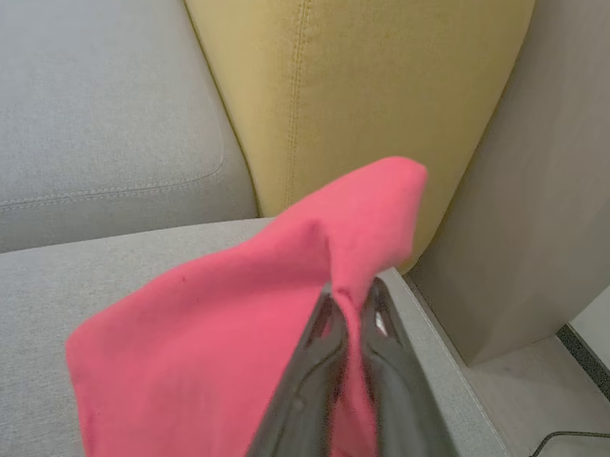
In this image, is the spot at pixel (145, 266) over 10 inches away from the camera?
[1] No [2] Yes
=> 2
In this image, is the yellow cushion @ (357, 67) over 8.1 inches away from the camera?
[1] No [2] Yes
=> 2
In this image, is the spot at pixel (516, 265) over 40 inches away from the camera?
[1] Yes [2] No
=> 2
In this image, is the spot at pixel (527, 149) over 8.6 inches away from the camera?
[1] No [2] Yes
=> 2
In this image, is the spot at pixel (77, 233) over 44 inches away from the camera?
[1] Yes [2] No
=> 2
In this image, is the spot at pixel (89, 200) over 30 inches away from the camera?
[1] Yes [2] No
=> 2
